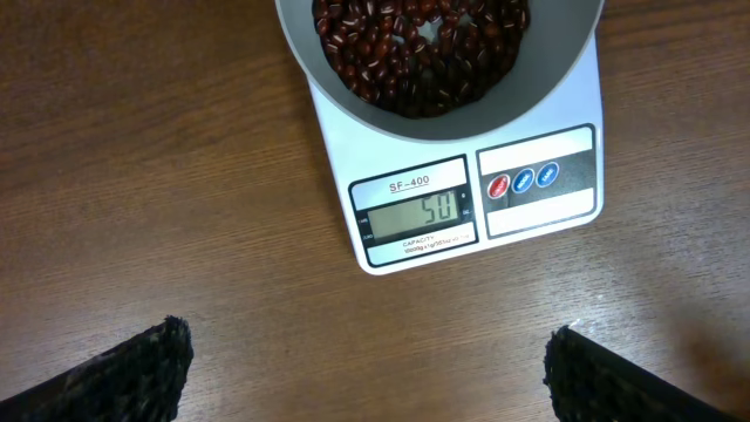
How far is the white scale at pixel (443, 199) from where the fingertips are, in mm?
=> 137 mm from the fingertips.
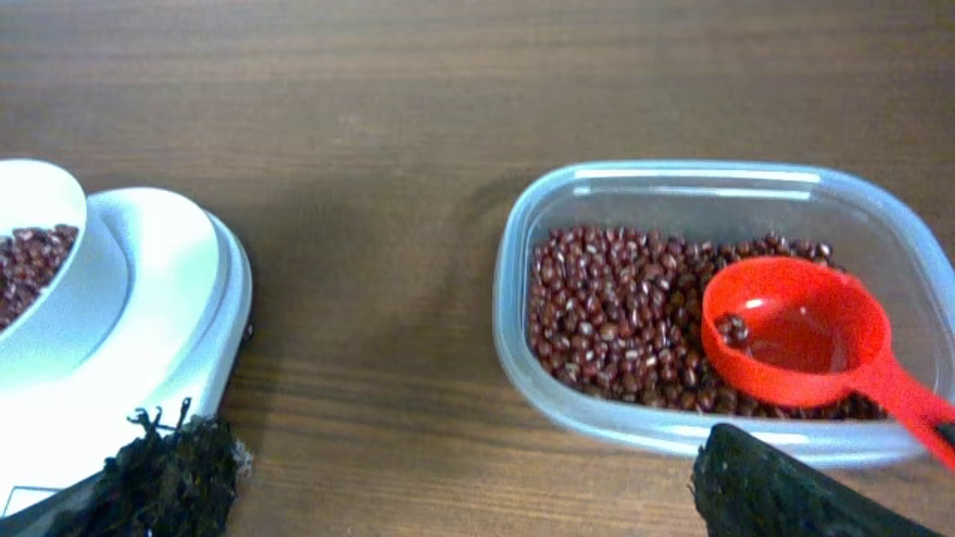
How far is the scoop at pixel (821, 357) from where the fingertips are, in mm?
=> 164 mm from the fingertips.
